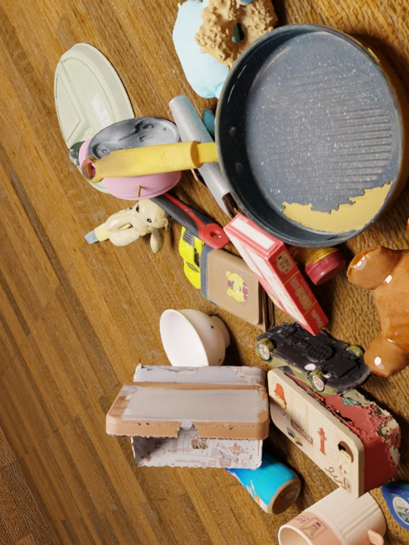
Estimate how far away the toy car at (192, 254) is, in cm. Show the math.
Opposite edges: (182, 226), (201, 289)
Real size ≈ 8.9 cm
Apparent size = √((201 - 182)² + (289 - 226)²) = 66 px
Focal length ≈ 690 px
Depth = focal length × real size / apparent size = 690 × 8.9 / 66 = 93.0 cm
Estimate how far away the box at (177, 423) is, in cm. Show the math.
Opposite edges: (106, 417), (269, 420)
Real size ≈ 20.4 cm
Apparent size = √((269 - 106)² + (420 - 417)²) = 163 px
Depth = focal length × real size / apparent size = 690 × 20.4 / 163 = 86.4 cm
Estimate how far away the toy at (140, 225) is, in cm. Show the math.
Opposite edges: (102, 225), (169, 225)
Real size ≈ 9.5 cm
Apparent size = 169 - 102 = 67 px
Depth = focal length × real size / apparent size = 690 × 9.5 / 67 = 97.8 cm
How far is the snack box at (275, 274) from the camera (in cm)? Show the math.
Opposite edges: (237, 214), (319, 331)
Real size ≈ 15.4 cm
Apparent size = √((319 - 237)² + (331 - 214)²) = 143 px
Depth = focal length × real size / apparent size = 690 × 15.4 / 143 = 74.3 cm
